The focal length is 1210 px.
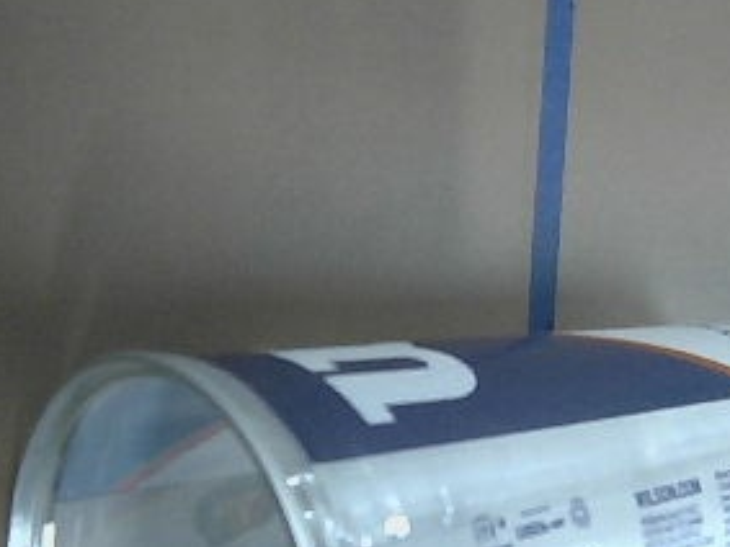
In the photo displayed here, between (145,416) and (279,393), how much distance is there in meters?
0.035

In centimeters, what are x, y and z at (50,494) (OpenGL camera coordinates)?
(-5.0, -3.5, -19.4)

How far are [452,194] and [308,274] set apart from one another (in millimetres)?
42

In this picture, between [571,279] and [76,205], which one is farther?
[571,279]

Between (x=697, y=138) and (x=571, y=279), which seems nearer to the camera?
(x=571, y=279)

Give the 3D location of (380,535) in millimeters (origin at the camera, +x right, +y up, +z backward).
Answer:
(2, -33, -153)

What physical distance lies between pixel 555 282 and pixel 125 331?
11.6 cm

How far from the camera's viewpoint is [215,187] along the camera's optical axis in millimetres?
213

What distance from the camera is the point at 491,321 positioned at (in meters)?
0.268

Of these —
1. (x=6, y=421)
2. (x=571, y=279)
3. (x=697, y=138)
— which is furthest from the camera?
(x=697, y=138)

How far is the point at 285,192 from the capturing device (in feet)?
0.735

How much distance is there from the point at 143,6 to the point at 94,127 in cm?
2.1

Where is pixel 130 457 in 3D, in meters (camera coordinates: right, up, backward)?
(-0.038, -0.030, -0.196)

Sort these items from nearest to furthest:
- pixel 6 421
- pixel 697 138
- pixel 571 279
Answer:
pixel 6 421
pixel 571 279
pixel 697 138

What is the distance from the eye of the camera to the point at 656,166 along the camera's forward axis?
306 mm

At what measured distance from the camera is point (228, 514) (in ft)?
0.670

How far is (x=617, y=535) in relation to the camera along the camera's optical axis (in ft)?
0.600

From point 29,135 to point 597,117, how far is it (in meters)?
0.144

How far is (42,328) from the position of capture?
19.3 centimetres

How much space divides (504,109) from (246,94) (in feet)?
0.227

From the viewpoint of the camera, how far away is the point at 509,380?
0.190 metres

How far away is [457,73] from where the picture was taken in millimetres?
252
